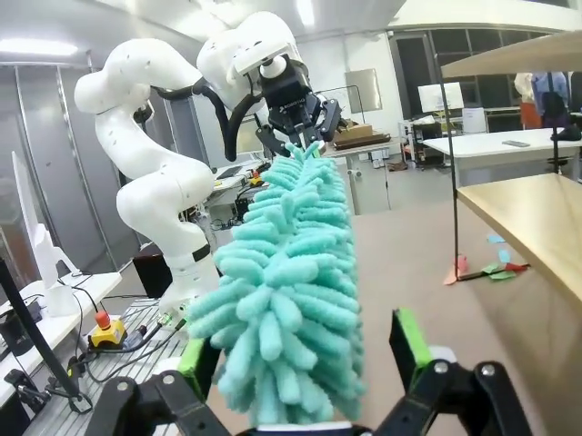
[request] The spot at column 565, row 272 or the spot at column 446, row 170: which one is farther away from the camera?
[reply] the spot at column 446, row 170
[request] Does the spot at column 173, row 161 fall at a range of less than 60 inches from the camera?
[reply] yes
[request] Give the depth of the spot at column 188, row 246 relative to the camera.
[reply] 28.7 inches
[request] Tell me the distance from the camera to the spot at column 147, row 49.
[reply] 23.0 inches
[request] Compute the norm of the vector from the spot at column 188, row 246 to the spot at column 147, row 49.
[reply] 18.0 inches
[request] What is the depth value of the spot at column 213, row 26?
[reply] 136.3 inches
[request] Give the depth of the spot at column 209, row 18 relative to the camera.
[reply] 124.6 inches
